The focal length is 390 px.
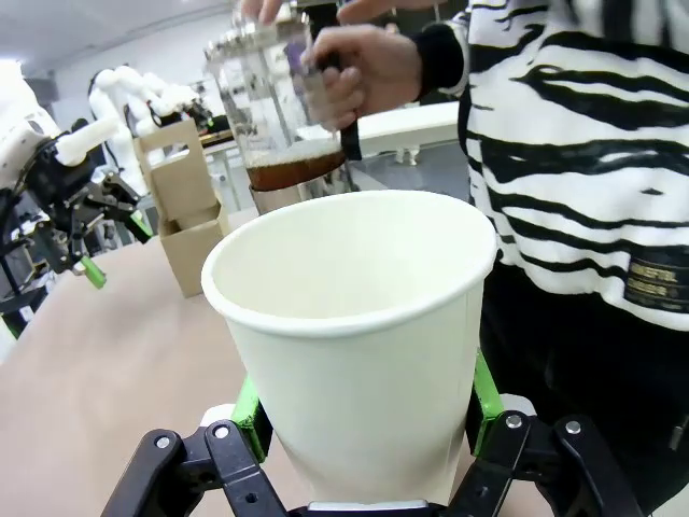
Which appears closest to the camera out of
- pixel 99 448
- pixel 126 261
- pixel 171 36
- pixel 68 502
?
pixel 68 502

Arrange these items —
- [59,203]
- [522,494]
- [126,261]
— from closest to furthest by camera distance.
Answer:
1. [522,494]
2. [59,203]
3. [126,261]

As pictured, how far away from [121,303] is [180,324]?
0.165 meters

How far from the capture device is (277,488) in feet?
0.795

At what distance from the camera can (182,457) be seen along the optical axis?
0.306 ft

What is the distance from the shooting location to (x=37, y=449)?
28.0cm

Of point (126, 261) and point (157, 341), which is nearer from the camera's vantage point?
point (157, 341)

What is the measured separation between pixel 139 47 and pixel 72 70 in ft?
3.811

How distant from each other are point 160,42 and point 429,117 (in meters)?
5.360

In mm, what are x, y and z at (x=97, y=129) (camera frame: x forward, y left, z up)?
(330, 254, 142)

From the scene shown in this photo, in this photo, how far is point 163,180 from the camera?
51.8cm

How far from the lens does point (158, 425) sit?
0.308 meters

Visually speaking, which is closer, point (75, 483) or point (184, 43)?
point (75, 483)

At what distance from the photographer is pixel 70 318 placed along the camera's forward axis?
52.3 cm

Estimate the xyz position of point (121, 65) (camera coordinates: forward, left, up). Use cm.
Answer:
(478.4, 343.7, 312.1)

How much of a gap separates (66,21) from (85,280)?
4.300 meters

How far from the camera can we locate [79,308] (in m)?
0.551

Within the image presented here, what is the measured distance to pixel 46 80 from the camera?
4.210 meters

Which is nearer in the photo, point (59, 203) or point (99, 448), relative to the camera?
point (99, 448)

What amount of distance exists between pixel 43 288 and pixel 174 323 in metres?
1.959

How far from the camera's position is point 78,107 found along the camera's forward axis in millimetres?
4743

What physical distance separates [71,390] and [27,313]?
1798 millimetres

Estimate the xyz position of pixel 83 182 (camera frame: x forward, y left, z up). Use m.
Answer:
(0.370, 0.296, 0.097)
